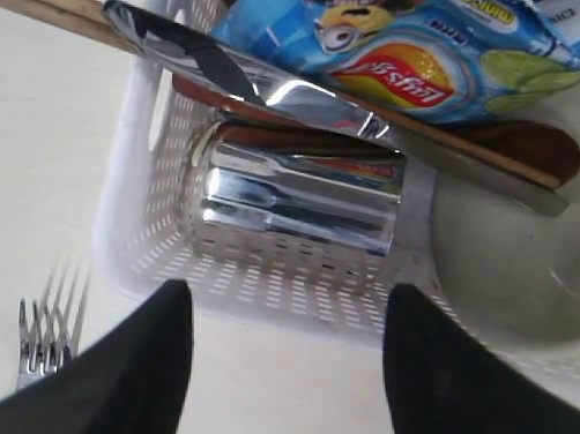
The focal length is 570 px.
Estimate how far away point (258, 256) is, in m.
0.231
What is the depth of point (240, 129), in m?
0.221
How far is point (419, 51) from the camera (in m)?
0.184
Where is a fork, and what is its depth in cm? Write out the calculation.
Position in the image: (49, 346)
Opposite edges: (19, 323), (80, 333)
Size in pixels = √((80 - 19)² + (333 - 323)²) = 62 px
Real size ≈ 3.0 cm
Depth = focal length · real size / size in pixels = 570 · 3.0 / 62 = 27.6 cm
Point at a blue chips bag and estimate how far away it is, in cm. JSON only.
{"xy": [406, 17], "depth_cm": 16.8}
